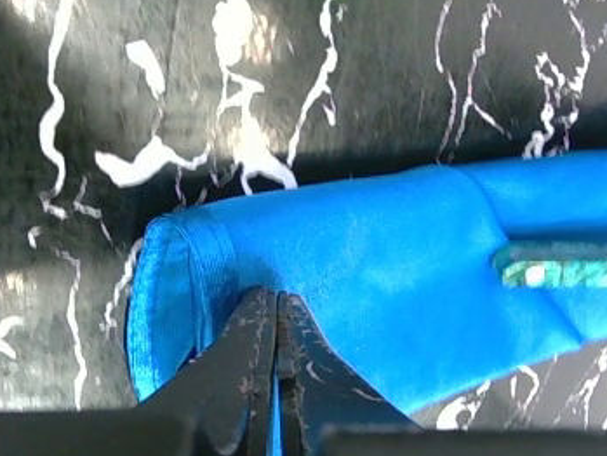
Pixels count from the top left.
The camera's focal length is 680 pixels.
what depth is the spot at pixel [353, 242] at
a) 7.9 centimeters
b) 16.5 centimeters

b) 16.5 centimeters

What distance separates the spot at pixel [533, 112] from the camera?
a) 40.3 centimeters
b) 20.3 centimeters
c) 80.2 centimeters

b) 20.3 centimeters

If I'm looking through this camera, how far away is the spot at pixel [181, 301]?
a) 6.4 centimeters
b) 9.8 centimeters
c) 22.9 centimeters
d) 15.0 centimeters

d) 15.0 centimeters

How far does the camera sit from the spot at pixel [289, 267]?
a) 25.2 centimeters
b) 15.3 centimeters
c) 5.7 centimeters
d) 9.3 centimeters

b) 15.3 centimeters

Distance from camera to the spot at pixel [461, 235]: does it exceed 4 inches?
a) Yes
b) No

a) Yes

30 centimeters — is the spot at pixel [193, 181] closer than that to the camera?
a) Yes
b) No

a) Yes

